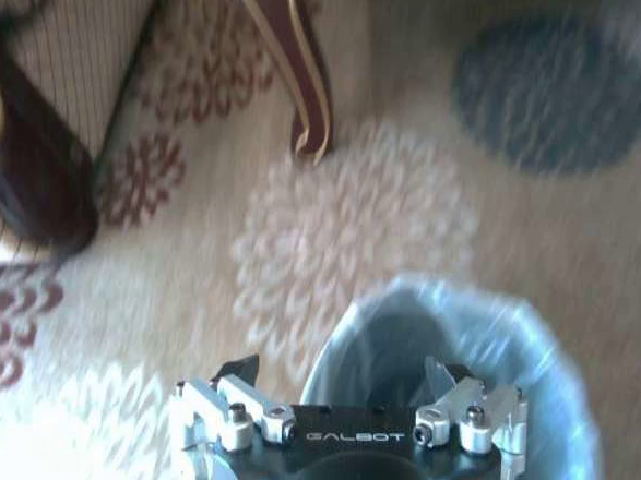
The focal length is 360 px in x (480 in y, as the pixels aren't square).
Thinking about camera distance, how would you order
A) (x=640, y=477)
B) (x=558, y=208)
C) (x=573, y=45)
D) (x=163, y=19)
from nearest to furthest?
(x=640, y=477) → (x=558, y=208) → (x=573, y=45) → (x=163, y=19)

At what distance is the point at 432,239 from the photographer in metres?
0.633

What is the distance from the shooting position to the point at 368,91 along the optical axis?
81.3cm

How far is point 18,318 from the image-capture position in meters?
0.715

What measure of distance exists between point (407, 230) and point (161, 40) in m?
0.824

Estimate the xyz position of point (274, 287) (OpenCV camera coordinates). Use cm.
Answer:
(-8.4, 6.5, 65.5)

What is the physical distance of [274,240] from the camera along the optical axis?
2.269 ft

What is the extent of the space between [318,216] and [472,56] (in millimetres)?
453

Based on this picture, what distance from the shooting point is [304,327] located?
62.0 cm

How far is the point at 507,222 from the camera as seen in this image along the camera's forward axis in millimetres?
617

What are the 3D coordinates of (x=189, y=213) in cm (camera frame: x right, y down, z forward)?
(-27.7, -4.3, 75.7)

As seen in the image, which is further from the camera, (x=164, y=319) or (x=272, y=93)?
(x=272, y=93)

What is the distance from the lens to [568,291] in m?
0.547

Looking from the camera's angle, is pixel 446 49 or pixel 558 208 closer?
pixel 558 208

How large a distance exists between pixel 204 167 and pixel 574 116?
766 millimetres

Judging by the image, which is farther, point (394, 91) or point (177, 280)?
point (394, 91)

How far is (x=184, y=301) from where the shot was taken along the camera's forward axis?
0.665 meters

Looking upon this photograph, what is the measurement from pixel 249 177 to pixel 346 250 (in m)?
0.252

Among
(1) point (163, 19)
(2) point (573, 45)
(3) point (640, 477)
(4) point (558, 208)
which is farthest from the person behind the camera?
(1) point (163, 19)

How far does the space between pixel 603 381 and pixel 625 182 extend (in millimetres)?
287

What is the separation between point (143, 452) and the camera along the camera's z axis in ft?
1.872

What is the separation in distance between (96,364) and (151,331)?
0.346ft

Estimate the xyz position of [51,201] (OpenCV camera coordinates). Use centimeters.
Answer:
(-51.5, -5.6, 68.6)
